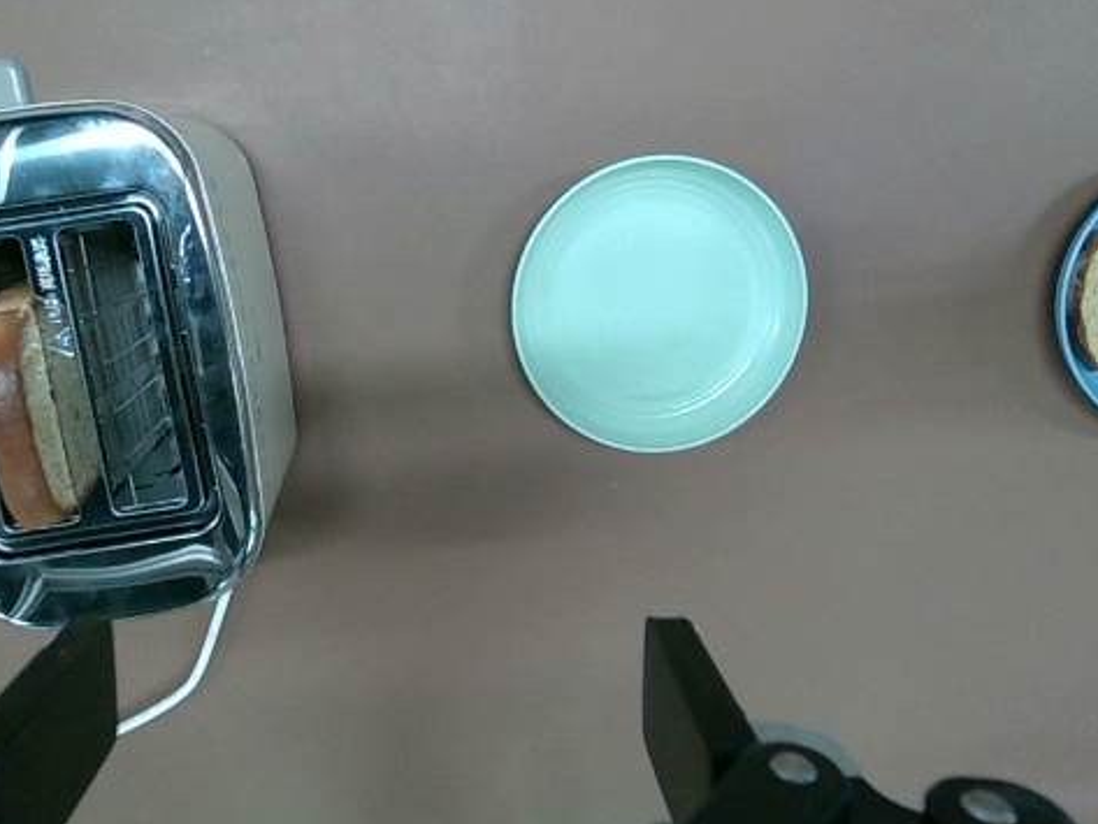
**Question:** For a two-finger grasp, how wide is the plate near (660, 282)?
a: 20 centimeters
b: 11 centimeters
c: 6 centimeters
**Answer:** a

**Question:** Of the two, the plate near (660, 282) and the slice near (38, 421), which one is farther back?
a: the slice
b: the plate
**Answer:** b

